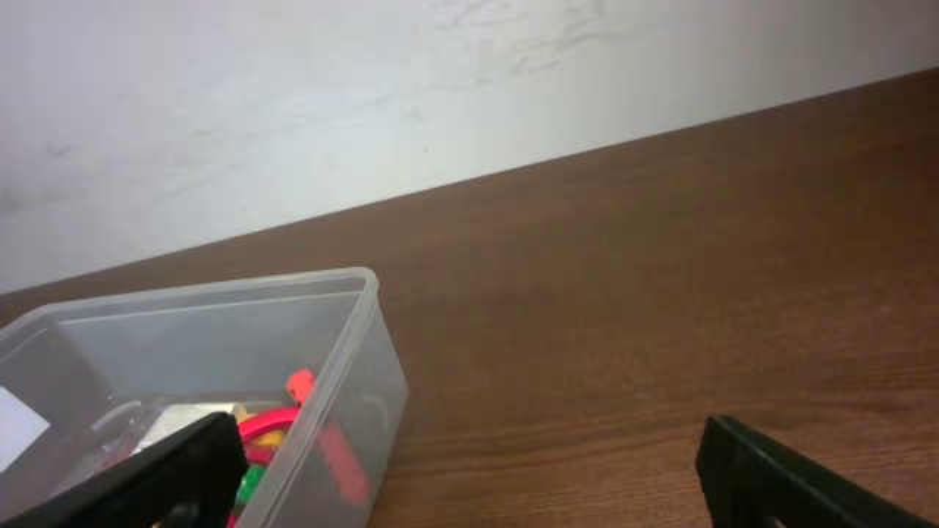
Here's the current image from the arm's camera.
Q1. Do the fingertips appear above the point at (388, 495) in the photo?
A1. Yes.

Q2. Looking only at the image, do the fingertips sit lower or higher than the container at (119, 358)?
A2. Lower.

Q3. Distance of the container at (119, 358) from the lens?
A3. ~0.388 metres.

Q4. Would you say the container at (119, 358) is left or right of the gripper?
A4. Left.

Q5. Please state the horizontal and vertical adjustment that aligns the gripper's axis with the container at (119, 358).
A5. Left by 0.286 metres; down by 0.162 metres.

